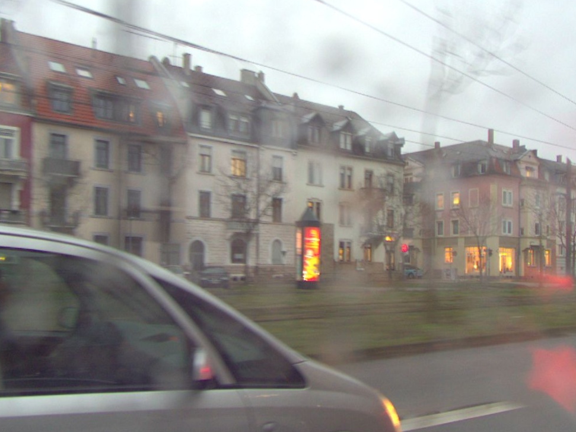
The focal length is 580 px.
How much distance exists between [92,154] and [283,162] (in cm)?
1777

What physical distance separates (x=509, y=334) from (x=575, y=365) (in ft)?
10.2

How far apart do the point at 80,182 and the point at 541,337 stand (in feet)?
113

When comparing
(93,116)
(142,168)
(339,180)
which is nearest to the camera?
(142,168)

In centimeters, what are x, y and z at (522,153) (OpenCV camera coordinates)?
(2965, -755, 7888)

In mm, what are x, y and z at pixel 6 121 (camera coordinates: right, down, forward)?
(-18260, -5955, 36633)

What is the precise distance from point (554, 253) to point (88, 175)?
66944 mm

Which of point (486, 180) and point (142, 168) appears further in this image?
point (486, 180)

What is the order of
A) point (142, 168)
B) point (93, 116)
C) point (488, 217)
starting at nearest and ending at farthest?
point (142, 168), point (93, 116), point (488, 217)

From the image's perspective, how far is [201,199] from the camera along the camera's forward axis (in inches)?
1839

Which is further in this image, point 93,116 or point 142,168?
point 93,116

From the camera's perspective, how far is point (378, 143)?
202ft

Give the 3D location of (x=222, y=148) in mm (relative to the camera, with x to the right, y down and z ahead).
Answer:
(-5454, -5334, 47960)

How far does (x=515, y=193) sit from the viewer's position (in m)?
77.6

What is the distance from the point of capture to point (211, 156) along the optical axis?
47271mm

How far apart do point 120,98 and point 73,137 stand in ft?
114

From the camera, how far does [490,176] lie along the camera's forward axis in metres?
74.6

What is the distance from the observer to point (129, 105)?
7.54 meters

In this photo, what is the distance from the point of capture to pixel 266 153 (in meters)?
50.8

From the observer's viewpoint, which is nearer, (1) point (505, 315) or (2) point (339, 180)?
(1) point (505, 315)

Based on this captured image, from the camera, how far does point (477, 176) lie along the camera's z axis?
7580 cm

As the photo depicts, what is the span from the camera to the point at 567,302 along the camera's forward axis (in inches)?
688

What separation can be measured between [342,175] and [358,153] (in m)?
2.92
